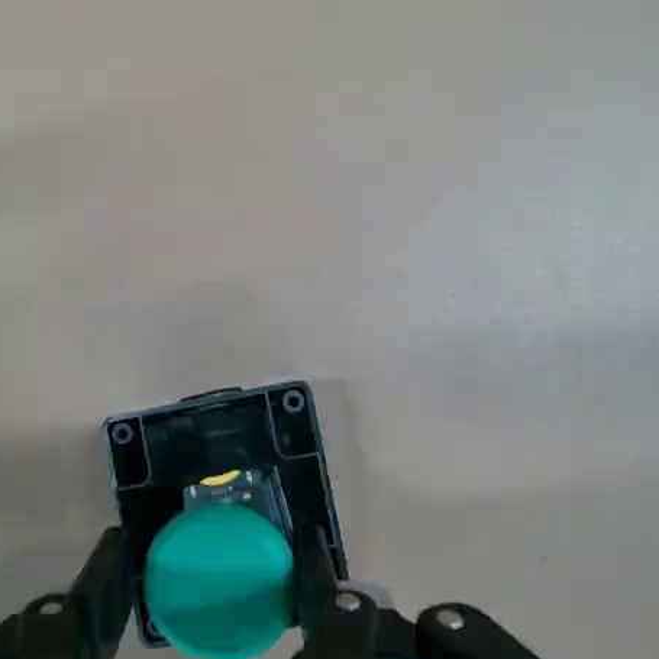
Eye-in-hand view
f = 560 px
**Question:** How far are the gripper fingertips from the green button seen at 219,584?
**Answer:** 0.6 inches

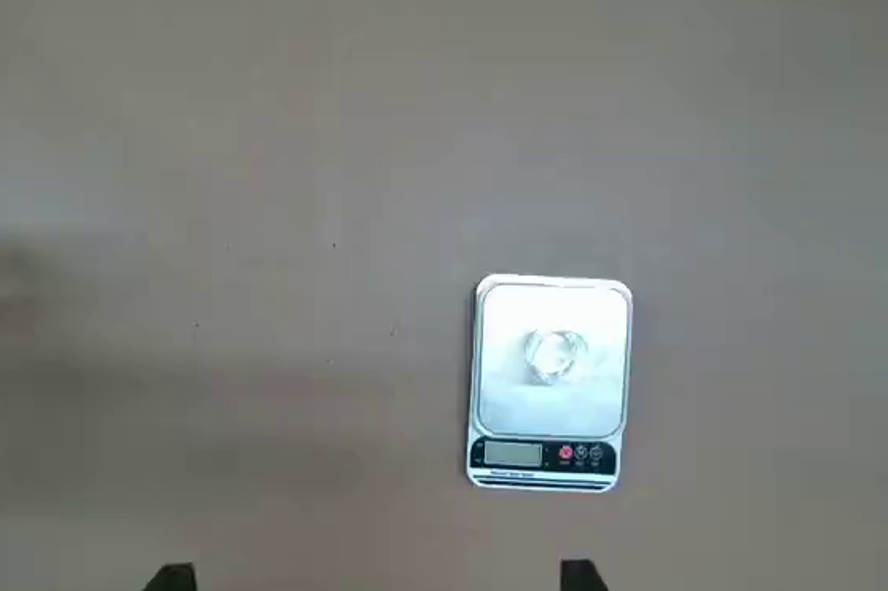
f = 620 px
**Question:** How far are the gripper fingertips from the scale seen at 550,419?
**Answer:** 17.3 inches

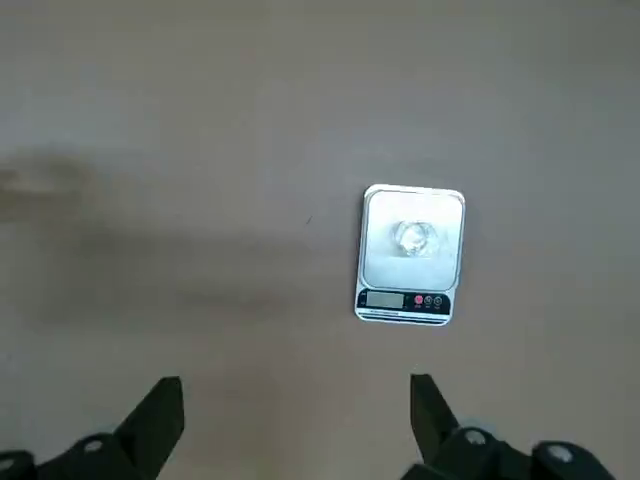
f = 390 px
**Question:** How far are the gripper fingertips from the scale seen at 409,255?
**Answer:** 16.6 inches

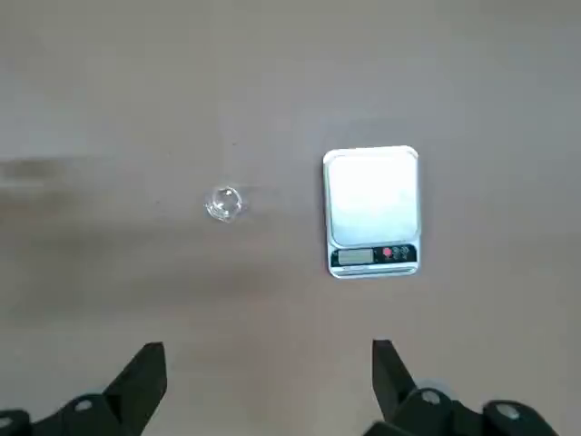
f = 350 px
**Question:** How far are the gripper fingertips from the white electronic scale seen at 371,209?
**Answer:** 16.1 inches

